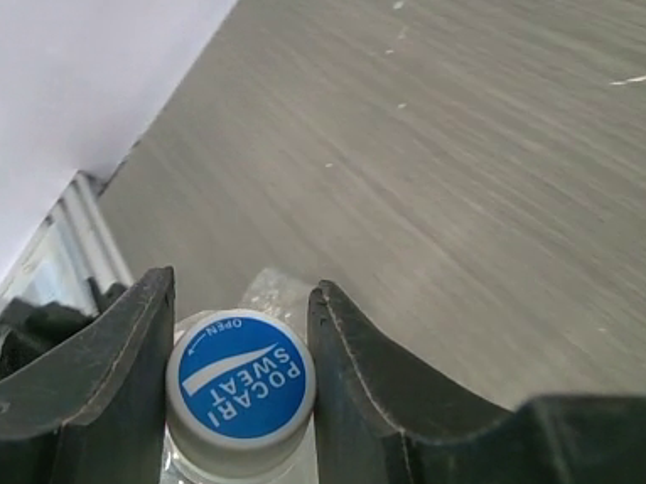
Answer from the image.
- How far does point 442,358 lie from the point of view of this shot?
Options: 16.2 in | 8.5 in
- 16.2 in
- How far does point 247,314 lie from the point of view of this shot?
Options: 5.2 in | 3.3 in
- 5.2 in
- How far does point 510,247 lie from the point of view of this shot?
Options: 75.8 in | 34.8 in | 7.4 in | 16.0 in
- 16.0 in
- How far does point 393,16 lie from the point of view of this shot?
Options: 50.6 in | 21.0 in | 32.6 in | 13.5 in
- 21.0 in
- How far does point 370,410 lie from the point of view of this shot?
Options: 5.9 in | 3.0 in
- 3.0 in
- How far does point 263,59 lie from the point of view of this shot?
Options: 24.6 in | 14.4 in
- 24.6 in
